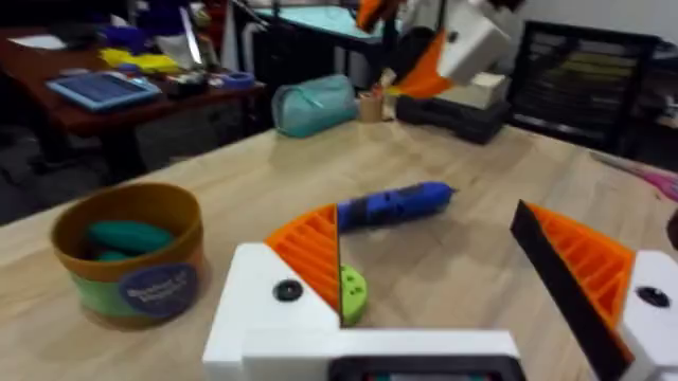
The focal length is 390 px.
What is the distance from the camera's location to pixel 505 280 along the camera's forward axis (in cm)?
48.5

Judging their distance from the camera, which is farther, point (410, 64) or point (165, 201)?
point (165, 201)

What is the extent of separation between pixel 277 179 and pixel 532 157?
0.528 meters

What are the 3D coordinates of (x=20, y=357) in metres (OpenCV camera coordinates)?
(-0.291, 0.150, 0.356)

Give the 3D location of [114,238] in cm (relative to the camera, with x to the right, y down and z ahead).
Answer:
(-22.3, 4.5, 39.0)

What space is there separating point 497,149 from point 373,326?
556 mm

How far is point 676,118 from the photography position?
1.476m

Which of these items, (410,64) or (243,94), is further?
(243,94)

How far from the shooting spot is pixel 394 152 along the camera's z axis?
2.530 ft

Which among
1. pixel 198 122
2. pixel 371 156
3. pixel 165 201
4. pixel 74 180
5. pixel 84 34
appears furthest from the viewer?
pixel 198 122

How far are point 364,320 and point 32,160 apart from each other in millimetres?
2497

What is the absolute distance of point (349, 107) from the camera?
0.872m

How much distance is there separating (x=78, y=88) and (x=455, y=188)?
111.2cm

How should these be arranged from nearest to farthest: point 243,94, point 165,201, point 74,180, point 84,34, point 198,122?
point 165,201 → point 243,94 → point 84,34 → point 74,180 → point 198,122

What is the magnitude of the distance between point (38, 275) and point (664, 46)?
208.2cm

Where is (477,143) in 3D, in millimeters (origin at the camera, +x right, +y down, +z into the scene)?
(305, -110, 834)

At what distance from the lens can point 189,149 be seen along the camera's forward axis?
7.956ft

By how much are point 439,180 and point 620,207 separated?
0.991ft

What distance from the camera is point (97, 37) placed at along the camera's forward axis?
1685 millimetres

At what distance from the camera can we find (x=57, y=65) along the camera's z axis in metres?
1.392

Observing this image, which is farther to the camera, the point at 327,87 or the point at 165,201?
the point at 327,87

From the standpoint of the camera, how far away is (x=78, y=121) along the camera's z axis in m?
1.013

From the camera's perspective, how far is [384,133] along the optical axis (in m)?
0.845
